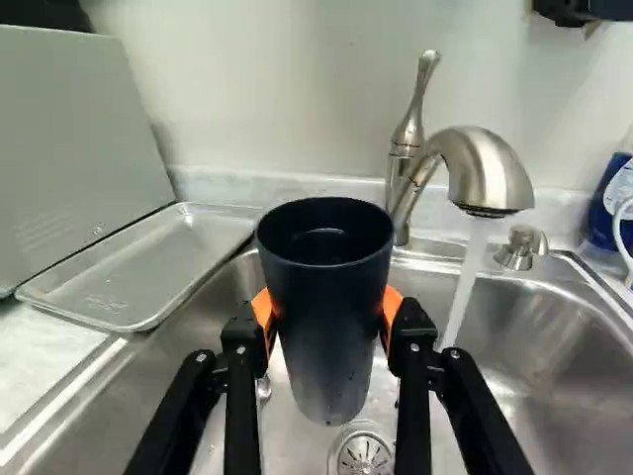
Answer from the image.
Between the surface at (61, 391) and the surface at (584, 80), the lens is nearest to the surface at (61, 391).
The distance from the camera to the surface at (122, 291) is 13 inches.
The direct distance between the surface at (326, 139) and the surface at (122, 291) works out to 16 inches.
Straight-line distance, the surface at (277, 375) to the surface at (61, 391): 11 inches.
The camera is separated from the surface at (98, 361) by 9 inches.
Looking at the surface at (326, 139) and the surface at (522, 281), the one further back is the surface at (326, 139).
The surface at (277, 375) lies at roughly 17 inches from the camera.
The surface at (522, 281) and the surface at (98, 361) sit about 22 inches from each other.
